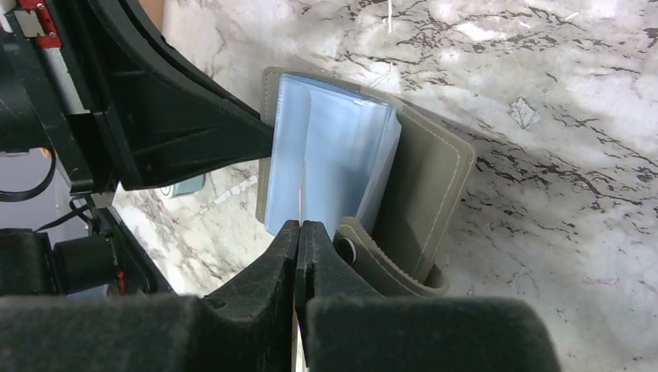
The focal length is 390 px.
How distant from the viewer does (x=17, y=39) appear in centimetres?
13.8

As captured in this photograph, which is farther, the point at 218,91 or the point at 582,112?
the point at 218,91

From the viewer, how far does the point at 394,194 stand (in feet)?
0.57

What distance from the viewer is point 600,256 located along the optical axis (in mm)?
137

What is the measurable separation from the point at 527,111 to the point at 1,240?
47.3 cm

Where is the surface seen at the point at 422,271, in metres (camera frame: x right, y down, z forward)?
(0.038, 0.035, 0.159)

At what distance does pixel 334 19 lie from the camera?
0.663ft

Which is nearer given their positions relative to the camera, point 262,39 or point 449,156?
point 449,156

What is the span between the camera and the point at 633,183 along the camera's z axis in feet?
0.42

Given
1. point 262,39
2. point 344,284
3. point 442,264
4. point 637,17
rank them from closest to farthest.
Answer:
point 344,284
point 637,17
point 442,264
point 262,39

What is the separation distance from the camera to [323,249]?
10.9 cm

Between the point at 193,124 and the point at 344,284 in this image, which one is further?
the point at 193,124

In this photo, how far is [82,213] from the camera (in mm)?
527

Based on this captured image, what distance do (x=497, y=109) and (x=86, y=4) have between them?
0.545 ft

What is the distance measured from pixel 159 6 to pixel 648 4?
33.1cm

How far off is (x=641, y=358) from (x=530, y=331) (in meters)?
0.14

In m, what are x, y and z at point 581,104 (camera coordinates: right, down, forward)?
(0.087, -0.028, 0.135)

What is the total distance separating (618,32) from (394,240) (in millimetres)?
108

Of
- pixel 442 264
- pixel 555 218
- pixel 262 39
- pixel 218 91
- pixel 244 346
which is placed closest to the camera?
pixel 244 346

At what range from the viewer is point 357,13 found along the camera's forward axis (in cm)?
19.2

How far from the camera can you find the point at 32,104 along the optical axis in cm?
15.3

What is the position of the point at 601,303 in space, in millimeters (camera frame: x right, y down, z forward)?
(97, 42, 139)

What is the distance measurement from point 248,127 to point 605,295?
17.4 centimetres
